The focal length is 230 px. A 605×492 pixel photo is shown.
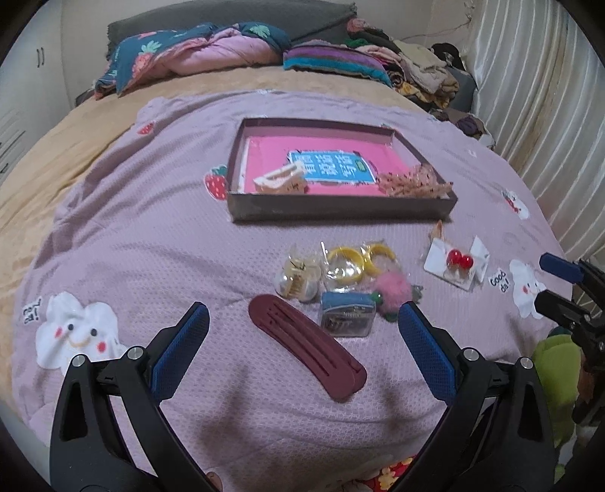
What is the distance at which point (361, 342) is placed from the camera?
0.179 metres

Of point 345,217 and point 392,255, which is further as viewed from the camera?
point 345,217

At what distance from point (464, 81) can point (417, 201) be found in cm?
202.7

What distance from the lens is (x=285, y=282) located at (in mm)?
194

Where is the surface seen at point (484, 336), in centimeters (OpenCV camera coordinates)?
(20.2, 10.5, 18.3)

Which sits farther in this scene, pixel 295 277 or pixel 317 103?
pixel 317 103

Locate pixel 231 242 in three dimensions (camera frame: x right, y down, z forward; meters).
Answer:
(-0.073, 0.001, 0.232)

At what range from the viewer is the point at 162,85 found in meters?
0.766

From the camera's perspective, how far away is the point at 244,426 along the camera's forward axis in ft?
0.414

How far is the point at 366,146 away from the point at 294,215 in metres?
0.259

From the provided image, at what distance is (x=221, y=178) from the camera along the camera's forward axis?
0.957ft

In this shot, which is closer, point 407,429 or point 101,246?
point 407,429

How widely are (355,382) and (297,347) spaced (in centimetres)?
5.3

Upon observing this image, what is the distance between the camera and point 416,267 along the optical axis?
0.768ft

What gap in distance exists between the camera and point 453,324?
19.3 cm

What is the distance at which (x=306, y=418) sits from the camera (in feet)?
0.443

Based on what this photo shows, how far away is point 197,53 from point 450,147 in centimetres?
119.4

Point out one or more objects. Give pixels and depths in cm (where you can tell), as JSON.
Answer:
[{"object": "maroon hair clip", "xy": [306, 346], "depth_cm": 16.5}, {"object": "card", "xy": [459, 260], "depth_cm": 21.7}, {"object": "dark box", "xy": [340, 215], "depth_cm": 26.3}, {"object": "curtain", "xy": [548, 113]}, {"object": "cream hair clip", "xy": [280, 179], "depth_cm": 26.1}, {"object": "pink pom-pom", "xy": [391, 289], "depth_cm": 18.4}]
